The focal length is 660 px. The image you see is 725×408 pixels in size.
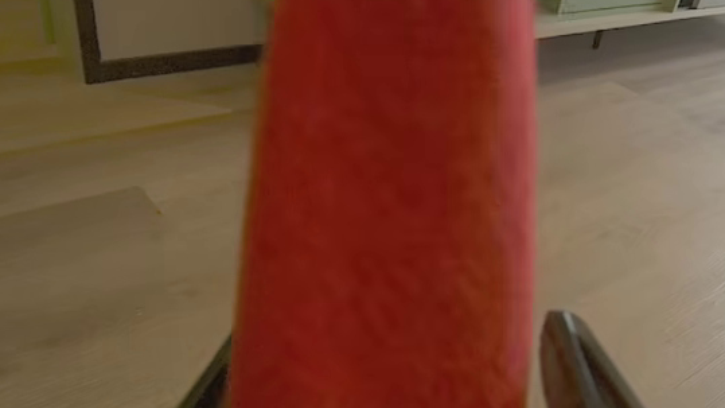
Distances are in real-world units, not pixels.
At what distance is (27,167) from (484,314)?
116.4cm

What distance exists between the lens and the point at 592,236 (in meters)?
1.09

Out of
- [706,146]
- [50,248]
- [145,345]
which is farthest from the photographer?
[706,146]

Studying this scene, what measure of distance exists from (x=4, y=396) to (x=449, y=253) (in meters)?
0.78

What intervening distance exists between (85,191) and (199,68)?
0.53 meters

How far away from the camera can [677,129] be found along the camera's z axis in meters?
1.49

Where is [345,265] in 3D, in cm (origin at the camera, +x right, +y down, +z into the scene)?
(-0.2, 0.7, 7.2)

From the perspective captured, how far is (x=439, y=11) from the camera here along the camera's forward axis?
6.9cm

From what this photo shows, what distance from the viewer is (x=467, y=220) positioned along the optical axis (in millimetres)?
73

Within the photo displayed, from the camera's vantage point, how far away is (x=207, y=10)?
144.4 centimetres

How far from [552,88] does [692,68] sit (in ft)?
1.83

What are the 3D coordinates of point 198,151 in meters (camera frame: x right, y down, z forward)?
(-0.289, -0.092, 1.199)

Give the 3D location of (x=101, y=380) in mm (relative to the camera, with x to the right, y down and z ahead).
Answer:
(-289, 196, 748)

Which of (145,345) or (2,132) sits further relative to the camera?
(2,132)

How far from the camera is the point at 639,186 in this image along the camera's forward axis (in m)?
1.25

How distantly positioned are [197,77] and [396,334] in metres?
1.46

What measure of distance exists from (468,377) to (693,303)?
3.344ft

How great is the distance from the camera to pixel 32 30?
5.210 ft

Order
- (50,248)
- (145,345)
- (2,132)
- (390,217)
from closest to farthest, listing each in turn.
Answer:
(390,217) < (145,345) < (50,248) < (2,132)

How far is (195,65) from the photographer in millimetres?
1489

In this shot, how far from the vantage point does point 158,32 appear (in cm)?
141.4

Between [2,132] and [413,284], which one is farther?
[2,132]

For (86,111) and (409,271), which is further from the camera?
(86,111)
